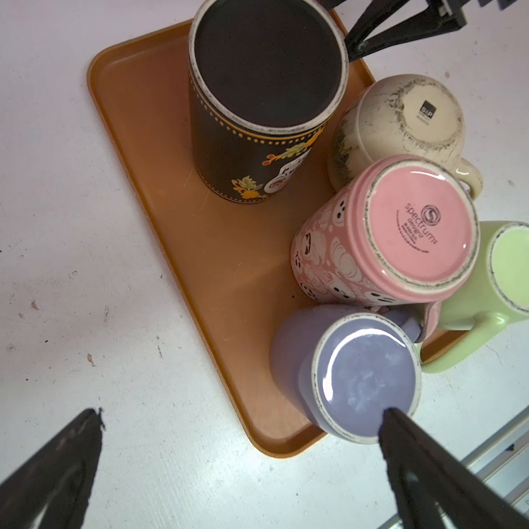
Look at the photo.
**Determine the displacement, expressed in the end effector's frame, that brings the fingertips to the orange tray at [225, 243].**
Go 11 millimeters left, 22 millimeters down and 190 millimeters forward.

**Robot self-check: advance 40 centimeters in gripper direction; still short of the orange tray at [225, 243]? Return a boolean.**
False

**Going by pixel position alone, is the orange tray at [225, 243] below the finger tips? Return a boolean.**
False.

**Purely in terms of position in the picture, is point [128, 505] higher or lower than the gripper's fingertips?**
In the picture, point [128, 505] appears lower than the gripper's fingertips.

